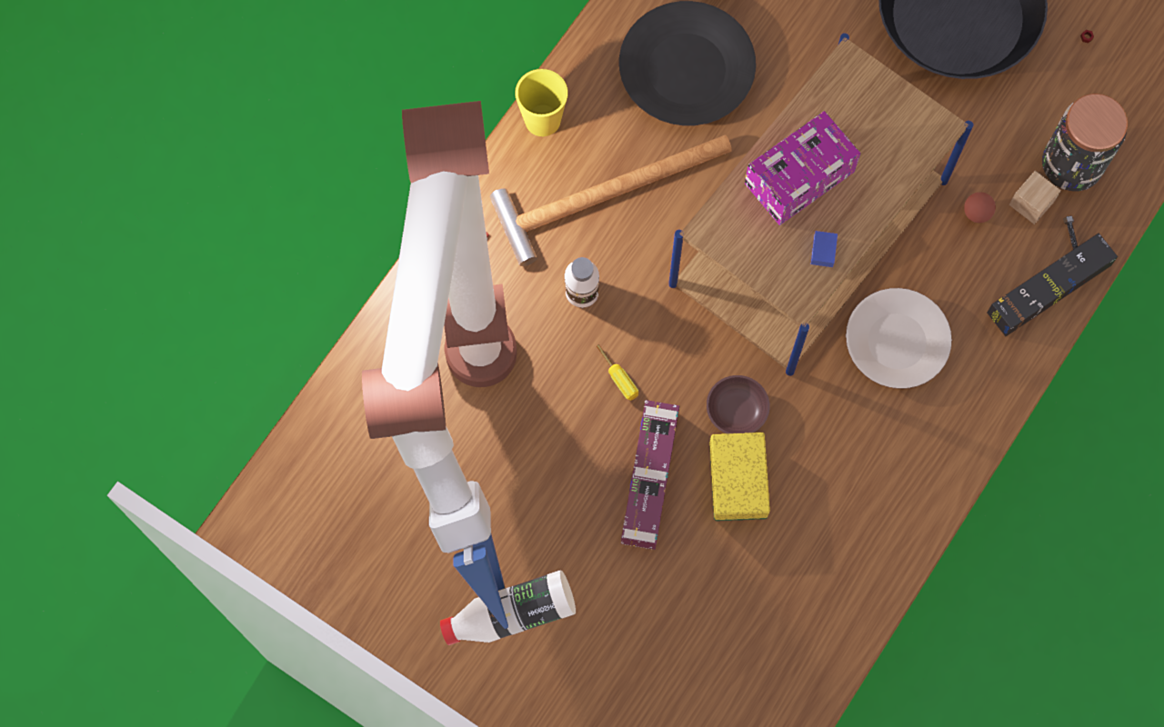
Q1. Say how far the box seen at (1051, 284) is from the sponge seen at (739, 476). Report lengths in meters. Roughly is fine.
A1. 0.5 meters

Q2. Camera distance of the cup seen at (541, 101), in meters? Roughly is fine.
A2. 2.9 meters

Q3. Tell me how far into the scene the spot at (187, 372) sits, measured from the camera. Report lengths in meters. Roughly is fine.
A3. 3.7 meters

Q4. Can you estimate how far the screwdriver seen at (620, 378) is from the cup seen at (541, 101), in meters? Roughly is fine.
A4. 0.4 meters

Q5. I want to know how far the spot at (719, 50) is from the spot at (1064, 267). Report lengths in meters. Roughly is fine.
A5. 0.6 meters

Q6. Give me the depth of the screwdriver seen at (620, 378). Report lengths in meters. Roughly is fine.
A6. 2.7 meters

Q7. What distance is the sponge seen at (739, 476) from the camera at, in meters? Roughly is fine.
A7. 2.7 meters

